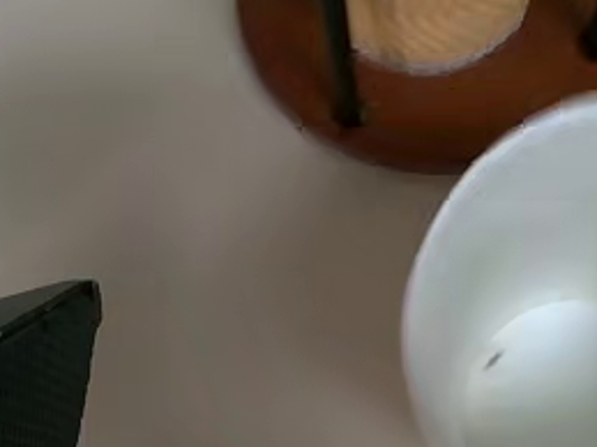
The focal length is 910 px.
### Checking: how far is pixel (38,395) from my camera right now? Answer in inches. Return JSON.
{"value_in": 3.3}

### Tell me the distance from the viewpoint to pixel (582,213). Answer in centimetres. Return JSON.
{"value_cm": 16.5}

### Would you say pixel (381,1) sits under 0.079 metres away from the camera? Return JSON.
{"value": false}

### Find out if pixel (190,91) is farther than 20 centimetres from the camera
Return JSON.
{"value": true}

